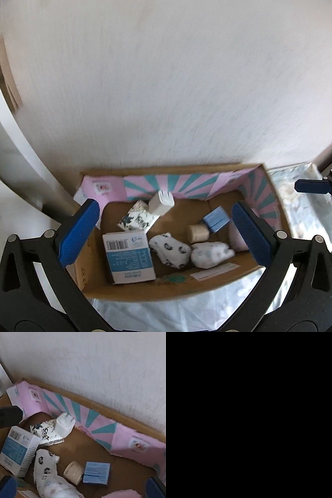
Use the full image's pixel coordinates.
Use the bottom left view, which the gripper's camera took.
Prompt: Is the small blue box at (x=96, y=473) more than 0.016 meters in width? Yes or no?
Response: Yes

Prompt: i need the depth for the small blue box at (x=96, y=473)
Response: 0.216 meters

